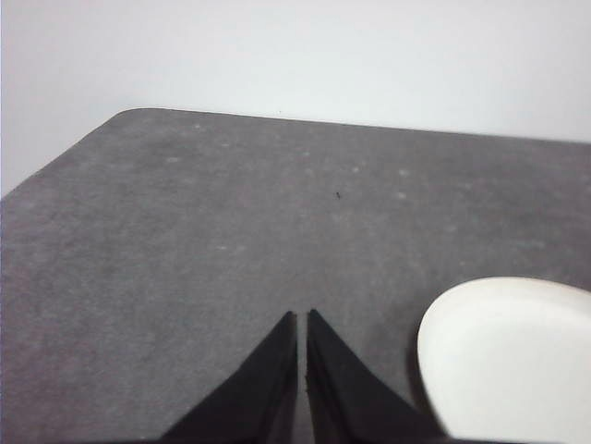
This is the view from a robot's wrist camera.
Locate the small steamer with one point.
No small steamer in this image.
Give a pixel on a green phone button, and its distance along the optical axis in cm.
Green phone button not visible.
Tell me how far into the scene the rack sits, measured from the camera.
Rack not found.
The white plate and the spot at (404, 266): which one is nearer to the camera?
The white plate.
